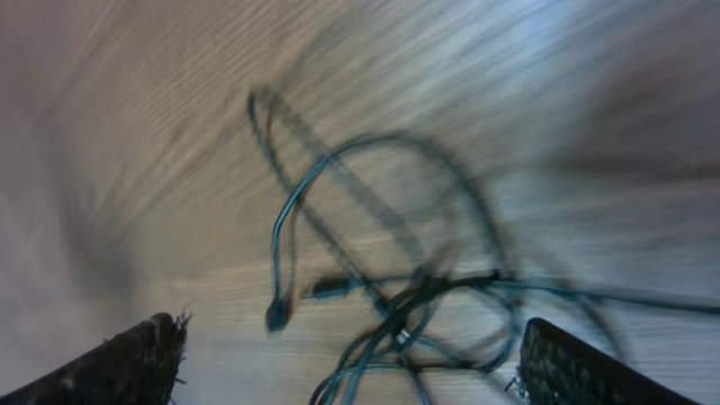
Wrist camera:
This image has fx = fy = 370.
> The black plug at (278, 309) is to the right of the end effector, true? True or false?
False.
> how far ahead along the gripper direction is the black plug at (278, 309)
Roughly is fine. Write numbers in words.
Six inches.
